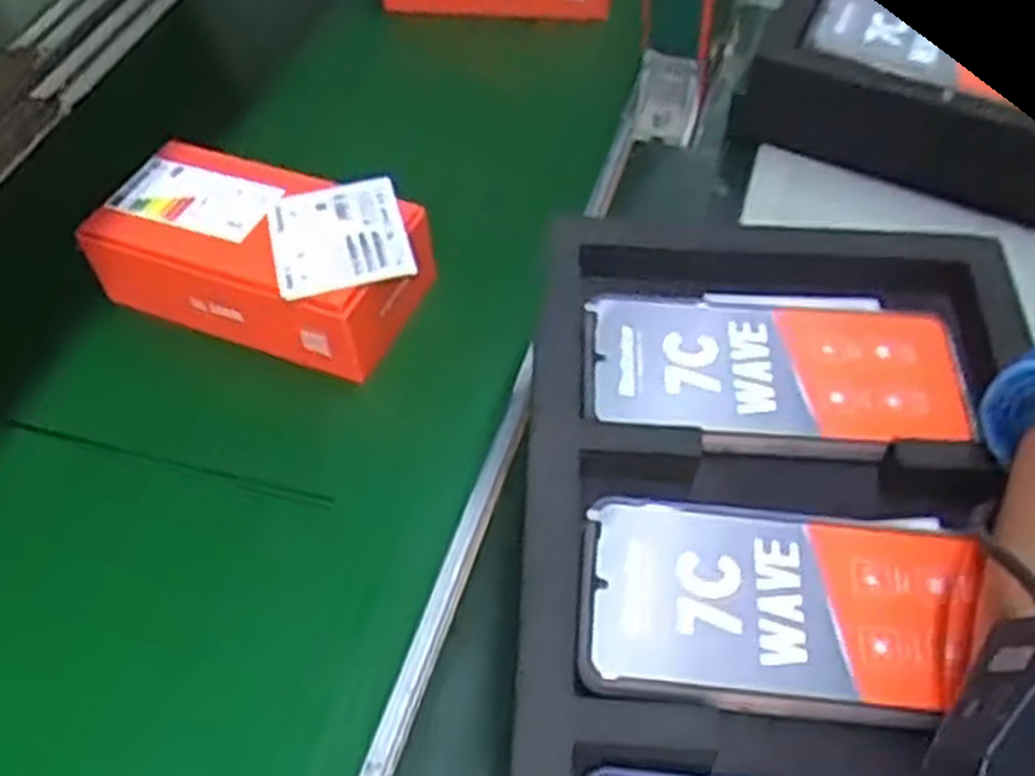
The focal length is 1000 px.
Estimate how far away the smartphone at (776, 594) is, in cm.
37.1
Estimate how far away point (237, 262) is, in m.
0.562
